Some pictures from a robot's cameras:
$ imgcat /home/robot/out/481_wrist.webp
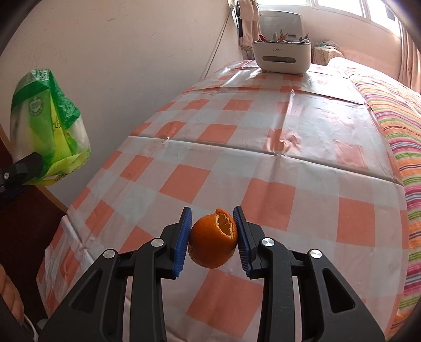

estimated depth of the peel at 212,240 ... 4 inches.
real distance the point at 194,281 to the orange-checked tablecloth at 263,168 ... 6 inches.
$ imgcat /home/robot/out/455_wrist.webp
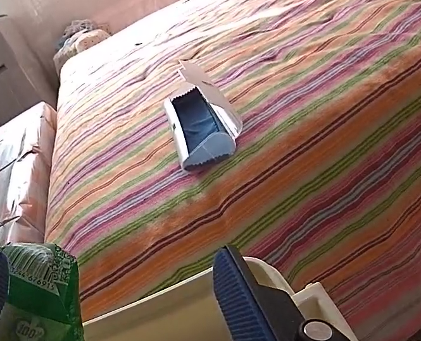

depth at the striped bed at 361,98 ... 14 inches.
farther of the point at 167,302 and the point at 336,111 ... The point at 336,111.
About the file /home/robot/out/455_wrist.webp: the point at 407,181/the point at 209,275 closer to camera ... The point at 209,275.
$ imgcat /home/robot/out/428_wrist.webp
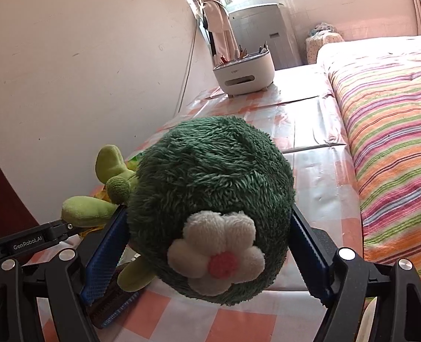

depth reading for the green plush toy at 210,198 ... 3 inches.
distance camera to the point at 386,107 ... 14 inches.
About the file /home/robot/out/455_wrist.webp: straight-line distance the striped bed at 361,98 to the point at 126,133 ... 12 inches.
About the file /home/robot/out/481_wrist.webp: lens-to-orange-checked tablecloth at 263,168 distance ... 8 inches.
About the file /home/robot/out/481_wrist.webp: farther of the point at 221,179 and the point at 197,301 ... The point at 221,179.
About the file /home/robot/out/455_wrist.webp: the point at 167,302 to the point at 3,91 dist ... 83 inches.
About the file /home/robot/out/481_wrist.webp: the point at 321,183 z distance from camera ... 6 inches.
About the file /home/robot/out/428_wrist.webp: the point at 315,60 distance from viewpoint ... 72 inches.
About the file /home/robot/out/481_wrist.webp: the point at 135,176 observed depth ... 10 inches.
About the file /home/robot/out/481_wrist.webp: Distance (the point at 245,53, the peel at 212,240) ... 63 inches.
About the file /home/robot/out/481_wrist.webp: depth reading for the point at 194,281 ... 5 inches.
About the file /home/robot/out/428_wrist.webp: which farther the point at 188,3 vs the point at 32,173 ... The point at 188,3.
